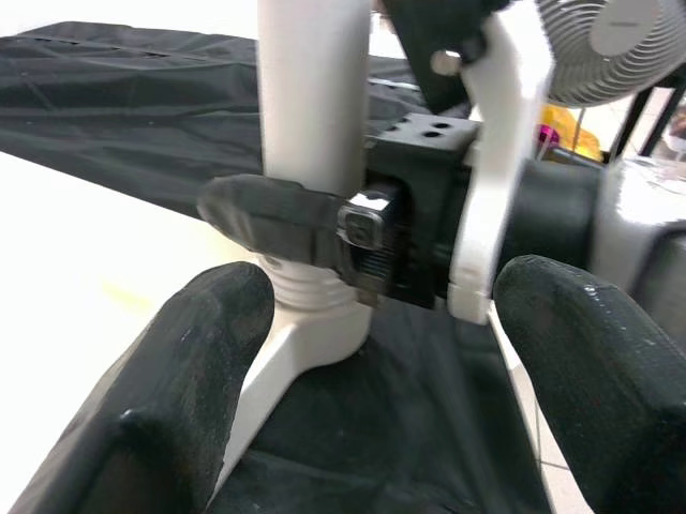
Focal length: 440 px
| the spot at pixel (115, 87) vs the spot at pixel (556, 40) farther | The spot at pixel (556, 40). |
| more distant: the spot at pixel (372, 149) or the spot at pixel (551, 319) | The spot at pixel (372, 149). |
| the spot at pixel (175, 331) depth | 6.5cm. |
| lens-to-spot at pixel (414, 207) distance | 12.3cm. |
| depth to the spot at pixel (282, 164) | 15.2cm. |
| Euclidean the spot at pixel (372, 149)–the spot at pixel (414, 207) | 2.1cm. |
